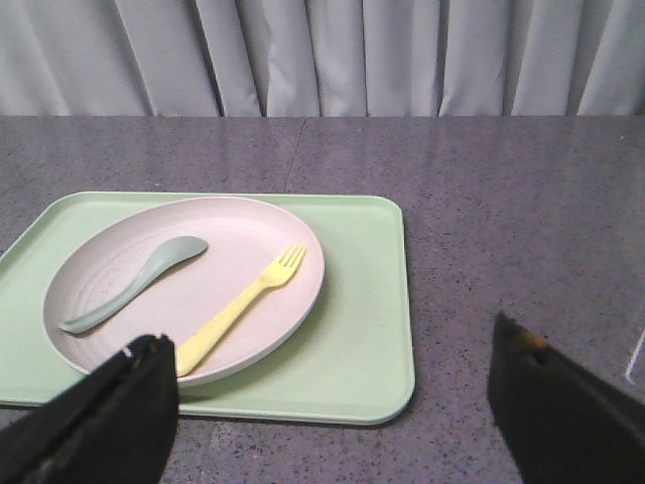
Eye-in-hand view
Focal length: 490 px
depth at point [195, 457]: 31.7 centimeters
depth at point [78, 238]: 50.6 centimeters
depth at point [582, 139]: 64.3 centimeters
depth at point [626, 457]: 6.6 centimeters
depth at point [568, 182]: 56.1 centimeters
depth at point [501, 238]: 48.3 centimeters
